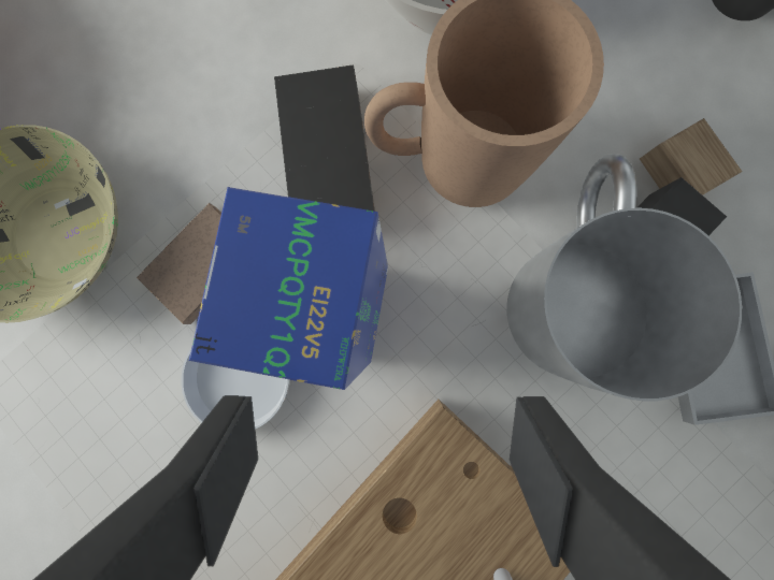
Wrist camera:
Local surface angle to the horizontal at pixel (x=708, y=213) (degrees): 0
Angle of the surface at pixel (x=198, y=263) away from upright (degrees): 90
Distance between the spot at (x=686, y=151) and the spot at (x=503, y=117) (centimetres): 11
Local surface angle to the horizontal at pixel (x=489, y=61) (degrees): 89
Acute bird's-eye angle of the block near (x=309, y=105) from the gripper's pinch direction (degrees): 82
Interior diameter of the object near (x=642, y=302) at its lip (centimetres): 9
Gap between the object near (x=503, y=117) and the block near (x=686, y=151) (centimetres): 7
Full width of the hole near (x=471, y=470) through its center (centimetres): 1
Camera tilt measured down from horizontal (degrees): 84
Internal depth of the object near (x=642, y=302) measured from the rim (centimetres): 7
